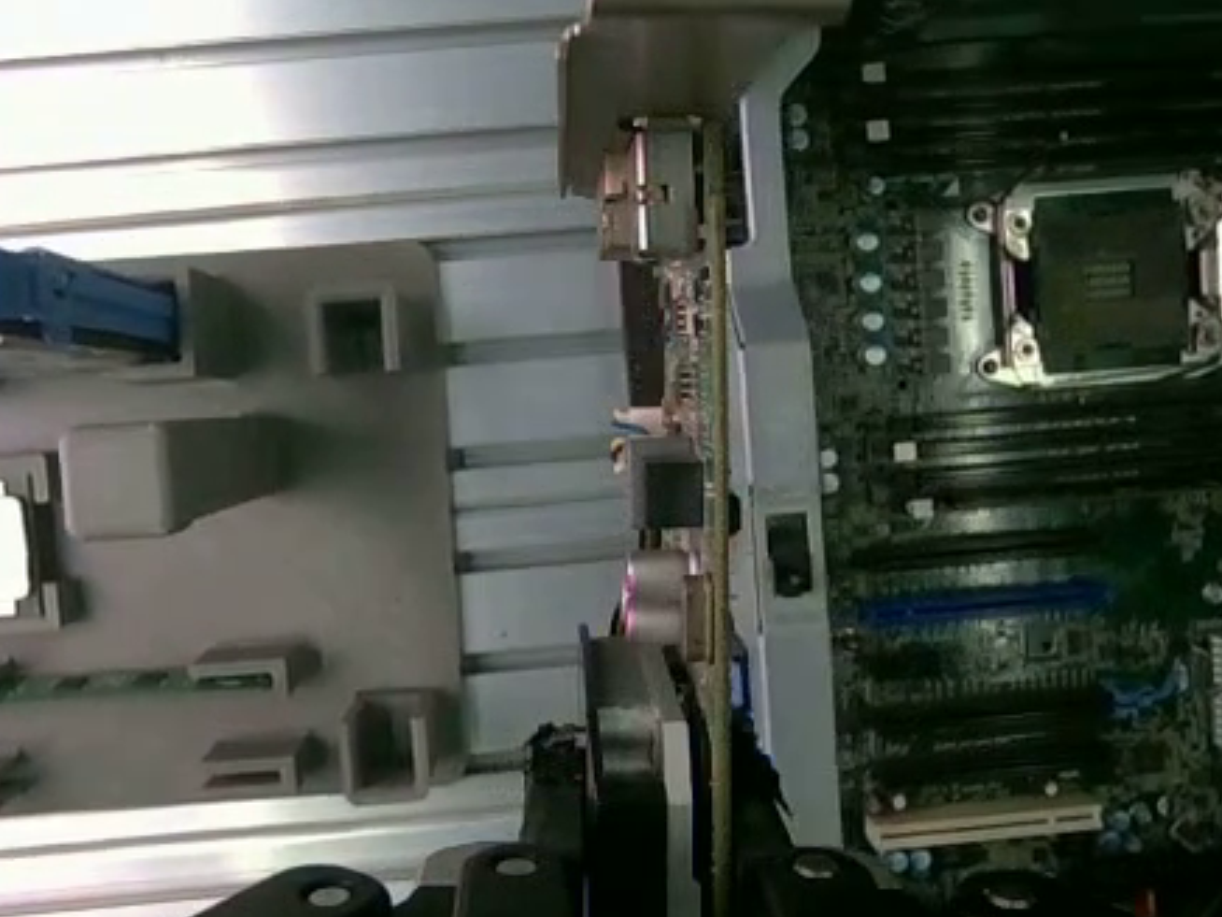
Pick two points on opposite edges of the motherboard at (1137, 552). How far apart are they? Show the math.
True size ≈ 30.6 cm
Opposite edges: (1137, 29), (1137, 853)
Size in the image = 853 - 29 = 824 px
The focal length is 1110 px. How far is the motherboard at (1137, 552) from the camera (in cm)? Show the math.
Distance from the camera = focal length × true size / size in the image = 1110 × 30.6 / 824 = 41.2 cm
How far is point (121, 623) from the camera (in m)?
0.417
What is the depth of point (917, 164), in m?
0.402
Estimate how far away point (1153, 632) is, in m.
0.416
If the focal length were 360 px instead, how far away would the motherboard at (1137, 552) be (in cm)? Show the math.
Distance from the camera = focal length × true size / size in the image = 360 × 30.6 / 824 = 13.4 cm
